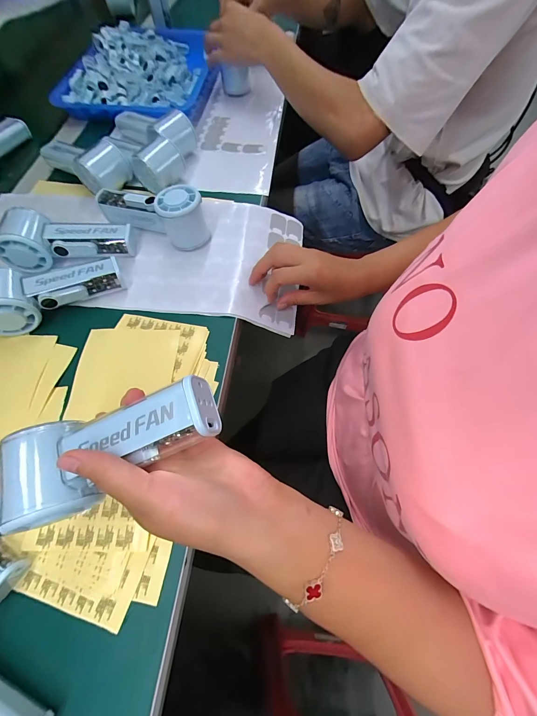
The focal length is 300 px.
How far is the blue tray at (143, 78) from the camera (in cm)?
59.0
